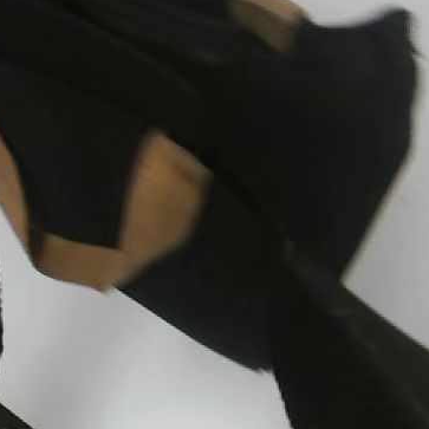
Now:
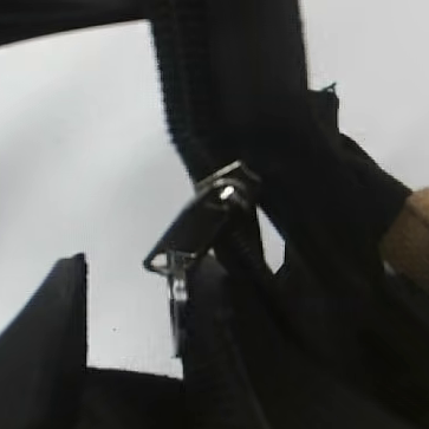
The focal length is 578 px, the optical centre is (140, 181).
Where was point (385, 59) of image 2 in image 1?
out of view
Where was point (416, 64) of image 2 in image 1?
out of view
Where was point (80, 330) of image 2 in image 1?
on the gripper
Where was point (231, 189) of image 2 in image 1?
out of view
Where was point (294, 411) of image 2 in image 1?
on the gripper
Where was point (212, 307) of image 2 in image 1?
on the gripper
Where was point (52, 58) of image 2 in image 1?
out of view
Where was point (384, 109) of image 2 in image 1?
out of view
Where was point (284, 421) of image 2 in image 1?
on the gripper
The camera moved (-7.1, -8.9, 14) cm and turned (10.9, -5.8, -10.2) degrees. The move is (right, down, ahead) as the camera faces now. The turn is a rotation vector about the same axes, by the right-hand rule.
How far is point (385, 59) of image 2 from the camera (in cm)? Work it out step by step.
Same point in image 1: out of view, so can't triangulate
Depth by eye ≈ 34.9 cm
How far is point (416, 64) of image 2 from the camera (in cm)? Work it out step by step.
Same point in image 1: out of view, so can't triangulate
Depth by eye ≈ 34.2 cm
